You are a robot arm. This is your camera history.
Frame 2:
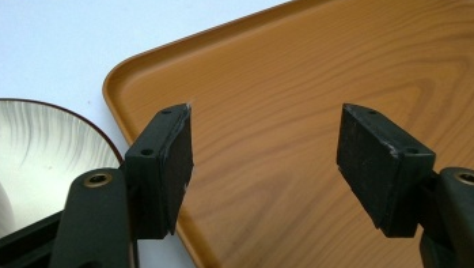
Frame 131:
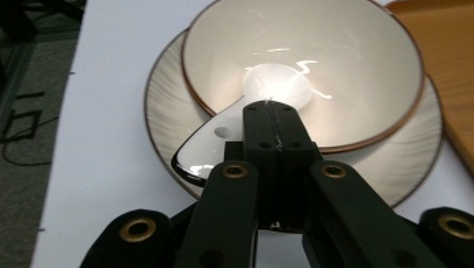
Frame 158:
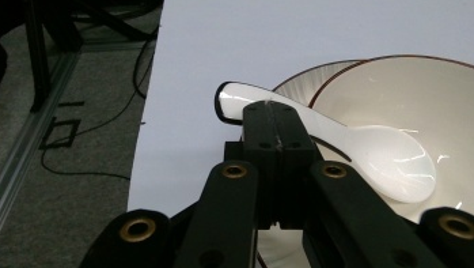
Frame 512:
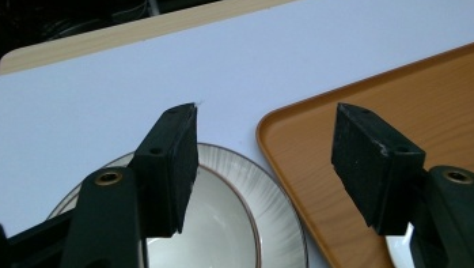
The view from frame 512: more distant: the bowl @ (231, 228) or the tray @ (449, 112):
The tray
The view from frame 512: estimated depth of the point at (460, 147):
260 mm
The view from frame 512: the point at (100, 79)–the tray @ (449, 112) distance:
387 mm
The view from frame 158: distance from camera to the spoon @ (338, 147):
131 mm
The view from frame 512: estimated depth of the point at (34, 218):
247 mm
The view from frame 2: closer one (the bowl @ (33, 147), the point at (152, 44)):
The bowl @ (33, 147)
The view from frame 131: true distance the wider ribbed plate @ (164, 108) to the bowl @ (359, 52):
122 mm
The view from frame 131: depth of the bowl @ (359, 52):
167 mm
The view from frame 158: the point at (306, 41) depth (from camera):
272 mm
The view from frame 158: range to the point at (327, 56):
258 mm
